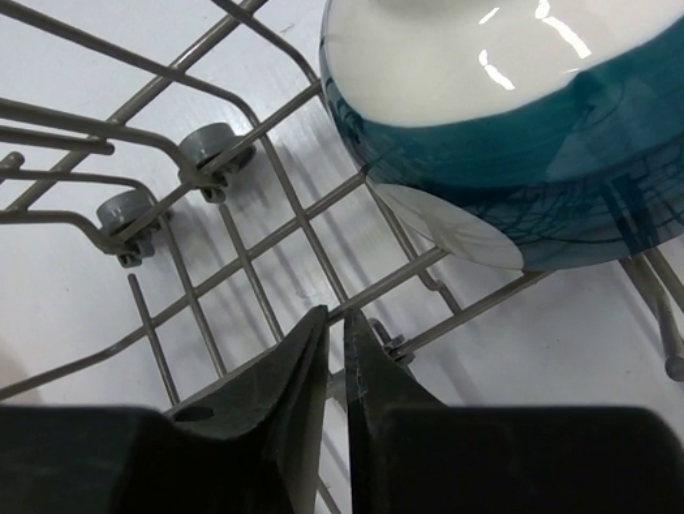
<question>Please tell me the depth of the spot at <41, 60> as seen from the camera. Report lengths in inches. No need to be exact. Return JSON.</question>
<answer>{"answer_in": 11}</answer>
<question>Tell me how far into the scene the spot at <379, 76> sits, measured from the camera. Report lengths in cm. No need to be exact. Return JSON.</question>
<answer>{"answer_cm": 11}</answer>
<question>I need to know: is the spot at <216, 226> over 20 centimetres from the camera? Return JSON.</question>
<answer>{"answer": true}</answer>
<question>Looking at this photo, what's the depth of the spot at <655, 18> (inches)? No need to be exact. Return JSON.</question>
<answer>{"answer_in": 3}</answer>
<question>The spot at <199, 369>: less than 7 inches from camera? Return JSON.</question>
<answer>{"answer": false}</answer>
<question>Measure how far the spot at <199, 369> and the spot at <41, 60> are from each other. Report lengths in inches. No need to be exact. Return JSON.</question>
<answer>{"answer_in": 7}</answer>
